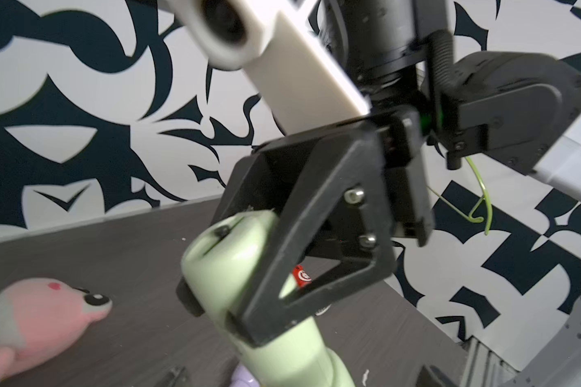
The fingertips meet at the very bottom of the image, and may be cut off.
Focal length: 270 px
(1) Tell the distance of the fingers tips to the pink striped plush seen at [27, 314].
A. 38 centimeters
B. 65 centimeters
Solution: A
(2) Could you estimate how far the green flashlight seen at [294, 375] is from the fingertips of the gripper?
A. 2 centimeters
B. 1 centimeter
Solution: A
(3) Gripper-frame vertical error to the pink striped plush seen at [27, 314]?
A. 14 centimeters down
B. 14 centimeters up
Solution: A
